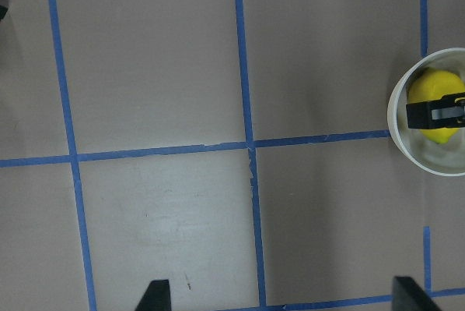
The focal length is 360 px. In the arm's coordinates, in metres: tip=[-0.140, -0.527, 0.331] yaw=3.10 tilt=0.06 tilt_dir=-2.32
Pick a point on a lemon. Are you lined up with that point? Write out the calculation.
Lemon: at (436, 83)
Going straight down, the gripper lands at: (253, 180)
Error right in the image ≈ 0.223 m
Error up in the image ≈ 0.120 m
Image right, in the arm's axes = (cos(yaw), sin(yaw)) = (cos(3.10), sin(3.10)) = (-0.999, 0.042)
Image up, in the arm's axes = (-sin(yaw), cos(yaw)) = (-0.042, -0.999)
Move = error right * image right + error up * image up = 0.223 * (-0.999, 0.042) + 0.120 * (-0.042, -0.999) = (-0.228, -0.111) m
Target = tip + move = (-0.140, -0.527) + (-0.228, -0.111) = (-0.368, -0.638) m
Distance to move = sqrt((-0.228)^2 + (-0.111)^2) = 0.254 m
Lined up (within 0.02 m)? 0.254 >= 0.02, so no
